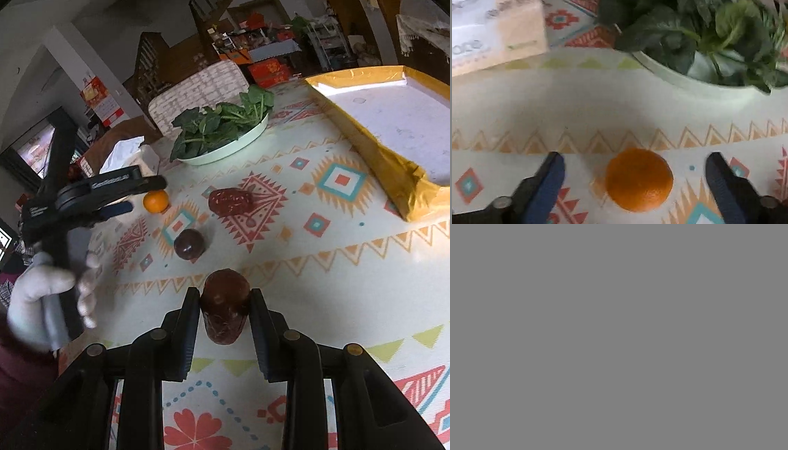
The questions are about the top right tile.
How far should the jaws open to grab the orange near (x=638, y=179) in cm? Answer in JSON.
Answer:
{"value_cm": 3.4}
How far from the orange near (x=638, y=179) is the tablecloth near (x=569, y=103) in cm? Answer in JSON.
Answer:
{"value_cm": 7.9}
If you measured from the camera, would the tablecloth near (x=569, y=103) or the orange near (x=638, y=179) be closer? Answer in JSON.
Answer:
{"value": "orange"}
